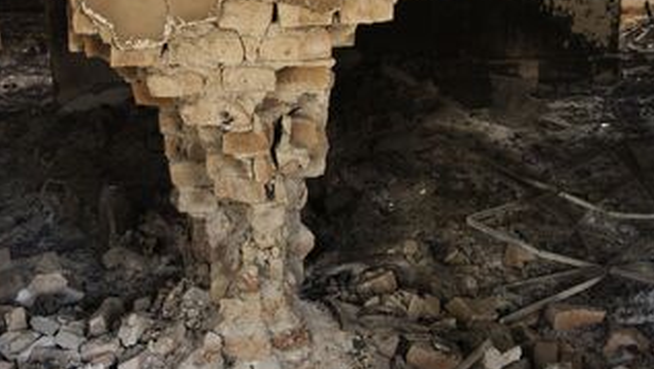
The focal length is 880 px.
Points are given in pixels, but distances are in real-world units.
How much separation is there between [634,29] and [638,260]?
19.0 ft

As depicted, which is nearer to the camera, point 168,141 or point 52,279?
point 168,141

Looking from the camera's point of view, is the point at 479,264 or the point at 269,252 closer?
the point at 269,252

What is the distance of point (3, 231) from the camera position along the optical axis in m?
4.99

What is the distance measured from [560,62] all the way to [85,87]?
13.6 feet

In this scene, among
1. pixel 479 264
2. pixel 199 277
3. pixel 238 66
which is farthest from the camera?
pixel 479 264

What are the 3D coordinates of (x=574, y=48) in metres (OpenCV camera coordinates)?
(2.16, -1.20, 7.99)

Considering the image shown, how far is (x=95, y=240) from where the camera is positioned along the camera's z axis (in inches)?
189

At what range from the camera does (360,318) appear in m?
3.91

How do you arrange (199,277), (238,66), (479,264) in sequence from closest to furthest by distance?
(238,66) < (199,277) < (479,264)

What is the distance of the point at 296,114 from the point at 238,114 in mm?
262

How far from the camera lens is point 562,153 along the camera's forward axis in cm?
607

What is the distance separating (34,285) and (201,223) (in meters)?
1.04

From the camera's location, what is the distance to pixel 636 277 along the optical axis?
4.48 meters

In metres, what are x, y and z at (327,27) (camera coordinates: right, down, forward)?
(0.00, -0.56, 3.18)

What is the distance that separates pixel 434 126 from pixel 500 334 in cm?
271

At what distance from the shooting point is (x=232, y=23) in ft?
10.1

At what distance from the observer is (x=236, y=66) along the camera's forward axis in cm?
317

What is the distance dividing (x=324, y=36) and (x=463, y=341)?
1515 mm

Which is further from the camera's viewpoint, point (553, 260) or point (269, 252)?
point (553, 260)

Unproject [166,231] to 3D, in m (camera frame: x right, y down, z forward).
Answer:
(-0.85, 0.25, 4.60)

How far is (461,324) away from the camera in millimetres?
4027

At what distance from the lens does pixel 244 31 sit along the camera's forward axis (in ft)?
10.2
